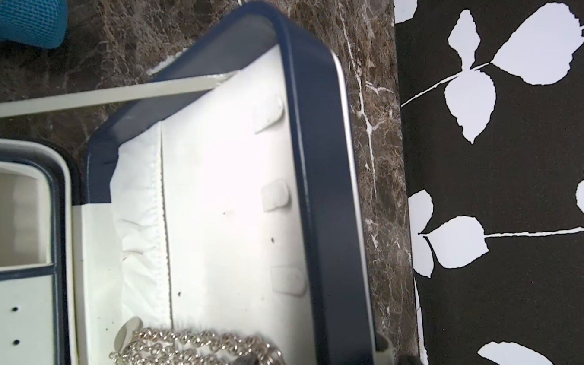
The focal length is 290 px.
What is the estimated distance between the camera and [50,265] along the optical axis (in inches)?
6.60

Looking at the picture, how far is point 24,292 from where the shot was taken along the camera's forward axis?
160 millimetres

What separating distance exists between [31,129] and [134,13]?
0.127 m

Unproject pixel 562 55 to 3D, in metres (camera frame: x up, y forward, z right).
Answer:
(0.148, 0.335, 0.338)

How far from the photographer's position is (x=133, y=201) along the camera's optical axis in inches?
6.72

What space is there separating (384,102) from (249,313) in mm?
440

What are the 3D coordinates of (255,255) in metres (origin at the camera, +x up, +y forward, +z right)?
(-0.024, 0.103, -0.012)

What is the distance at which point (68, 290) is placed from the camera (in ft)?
0.556

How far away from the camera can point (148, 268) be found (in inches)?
6.25

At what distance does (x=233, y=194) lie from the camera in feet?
0.367

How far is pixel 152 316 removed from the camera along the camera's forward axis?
157mm

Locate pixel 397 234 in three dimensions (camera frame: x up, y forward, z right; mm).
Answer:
(-78, 440, 169)

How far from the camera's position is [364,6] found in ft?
1.591

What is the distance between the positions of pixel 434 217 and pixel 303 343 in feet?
1.458

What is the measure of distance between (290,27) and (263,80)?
0.024m

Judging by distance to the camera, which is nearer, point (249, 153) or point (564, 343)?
point (249, 153)

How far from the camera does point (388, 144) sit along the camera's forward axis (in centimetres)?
46.3

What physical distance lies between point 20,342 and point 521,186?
19.51 inches

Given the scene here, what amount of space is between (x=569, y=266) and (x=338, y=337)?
1.334 feet

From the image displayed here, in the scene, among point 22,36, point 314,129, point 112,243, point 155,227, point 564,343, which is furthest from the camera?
point 564,343

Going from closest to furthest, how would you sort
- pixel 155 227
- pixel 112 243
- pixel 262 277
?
pixel 262 277 < pixel 155 227 < pixel 112 243

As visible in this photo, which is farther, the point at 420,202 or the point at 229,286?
the point at 420,202

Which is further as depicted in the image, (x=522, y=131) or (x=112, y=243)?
(x=522, y=131)
